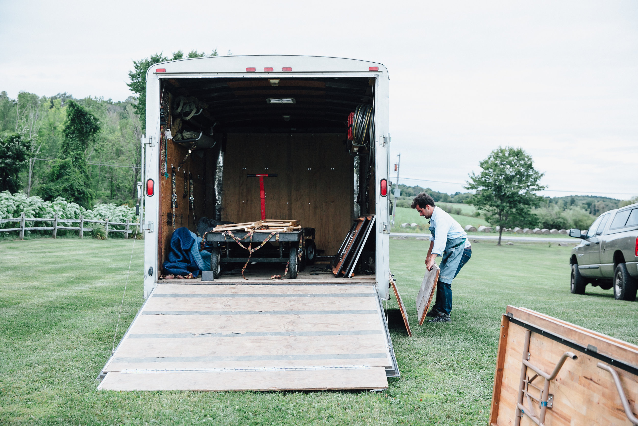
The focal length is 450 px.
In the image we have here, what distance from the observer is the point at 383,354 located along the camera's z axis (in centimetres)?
400

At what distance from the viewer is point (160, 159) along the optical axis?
534 cm

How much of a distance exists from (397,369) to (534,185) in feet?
97.0

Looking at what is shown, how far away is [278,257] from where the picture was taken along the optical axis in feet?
22.2

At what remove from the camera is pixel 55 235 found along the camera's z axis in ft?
63.7

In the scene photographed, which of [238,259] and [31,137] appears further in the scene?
[31,137]

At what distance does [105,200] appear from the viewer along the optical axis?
46.6m

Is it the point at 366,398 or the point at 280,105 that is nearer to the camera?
the point at 366,398

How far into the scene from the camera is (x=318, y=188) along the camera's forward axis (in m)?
8.87

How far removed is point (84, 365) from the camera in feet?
13.5

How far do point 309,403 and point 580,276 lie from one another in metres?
8.72

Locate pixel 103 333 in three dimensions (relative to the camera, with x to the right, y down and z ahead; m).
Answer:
(-2.53, 1.42, 5.24)

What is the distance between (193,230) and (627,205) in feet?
25.8

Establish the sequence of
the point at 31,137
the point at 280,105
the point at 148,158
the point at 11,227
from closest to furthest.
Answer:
the point at 148,158 → the point at 280,105 → the point at 11,227 → the point at 31,137

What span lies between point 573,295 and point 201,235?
7.74 metres

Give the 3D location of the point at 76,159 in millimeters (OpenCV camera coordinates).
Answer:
(-16465, -3634, 30234)

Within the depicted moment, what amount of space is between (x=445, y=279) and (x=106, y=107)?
2302 inches

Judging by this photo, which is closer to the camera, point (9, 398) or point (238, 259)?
point (9, 398)

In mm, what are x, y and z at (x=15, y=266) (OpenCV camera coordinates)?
(-7365, 1296, 10836)

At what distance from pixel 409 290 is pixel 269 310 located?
5210mm

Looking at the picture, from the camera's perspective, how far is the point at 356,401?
3400mm

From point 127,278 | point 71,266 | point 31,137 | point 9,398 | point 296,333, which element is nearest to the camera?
point 9,398

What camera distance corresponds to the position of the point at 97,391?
350cm
